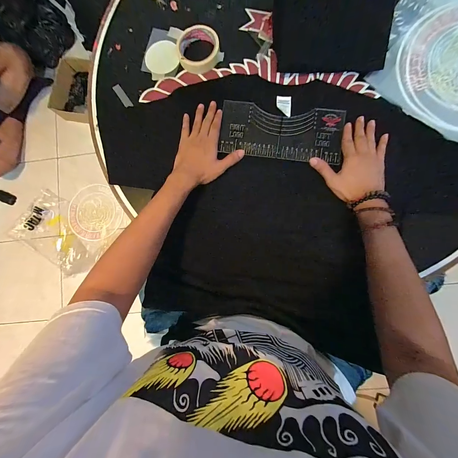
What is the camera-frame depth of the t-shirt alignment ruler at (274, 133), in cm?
46.9
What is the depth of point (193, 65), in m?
0.477
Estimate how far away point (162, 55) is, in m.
0.487
